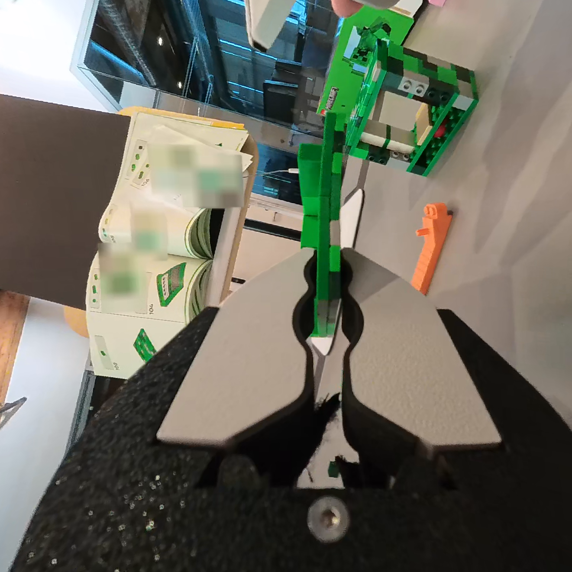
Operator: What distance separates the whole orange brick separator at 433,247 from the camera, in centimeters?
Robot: ~19.9 cm
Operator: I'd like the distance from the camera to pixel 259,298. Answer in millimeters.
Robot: ~100 mm
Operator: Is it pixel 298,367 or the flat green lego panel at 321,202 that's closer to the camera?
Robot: pixel 298,367
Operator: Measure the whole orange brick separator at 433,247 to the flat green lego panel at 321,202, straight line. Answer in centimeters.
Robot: ~12.5 cm
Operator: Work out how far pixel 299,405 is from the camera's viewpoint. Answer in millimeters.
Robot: ~71 mm
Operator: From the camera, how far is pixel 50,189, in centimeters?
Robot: ~55.5 cm
